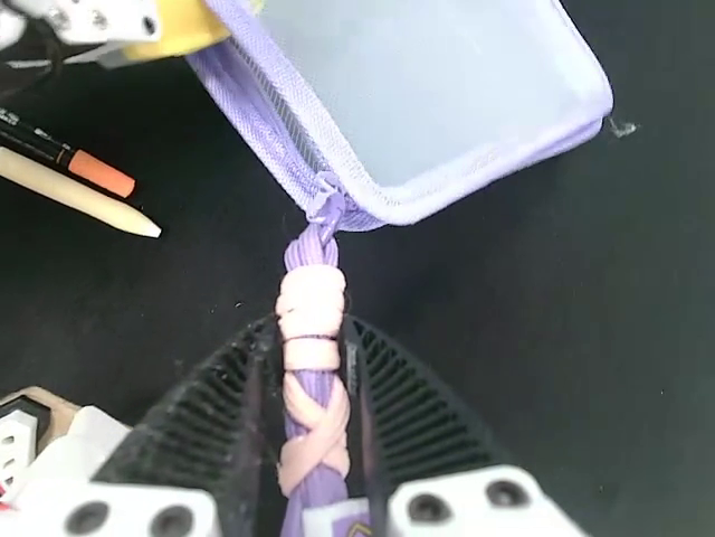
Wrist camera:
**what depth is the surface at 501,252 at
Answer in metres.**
~0.298 metres

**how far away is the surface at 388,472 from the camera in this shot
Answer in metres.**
~0.085 metres

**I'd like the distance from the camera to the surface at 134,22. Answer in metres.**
~0.148 metres

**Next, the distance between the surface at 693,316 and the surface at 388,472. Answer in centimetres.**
~35.2 centimetres

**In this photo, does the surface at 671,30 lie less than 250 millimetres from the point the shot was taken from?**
no

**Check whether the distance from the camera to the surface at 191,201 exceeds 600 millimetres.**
no

